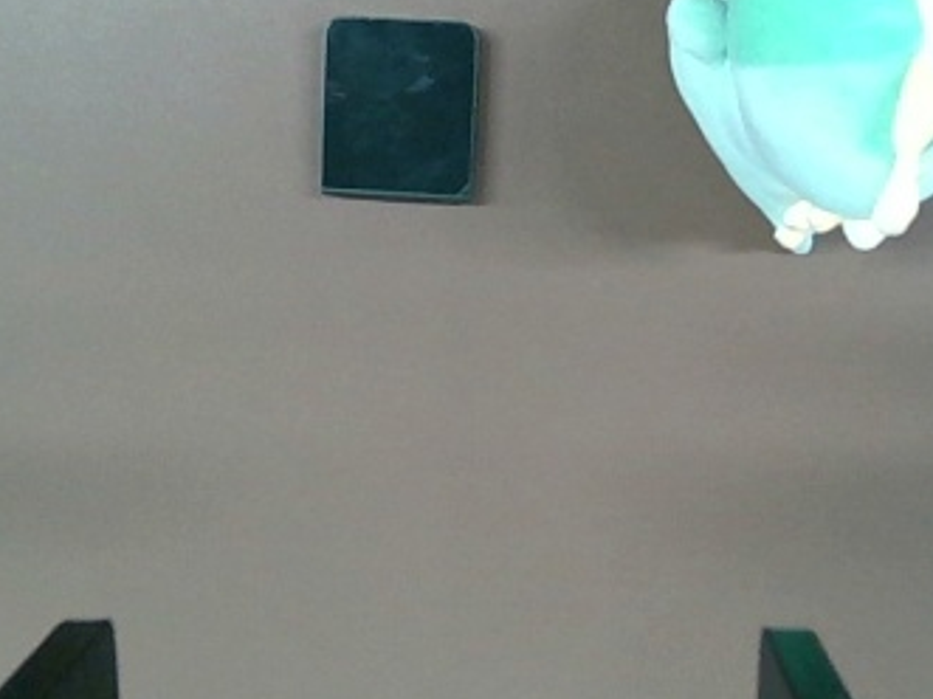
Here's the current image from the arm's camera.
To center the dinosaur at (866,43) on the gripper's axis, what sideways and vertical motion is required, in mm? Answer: 120 mm to the right, 105 mm up
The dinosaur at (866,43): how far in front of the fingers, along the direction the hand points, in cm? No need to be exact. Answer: around 19 cm
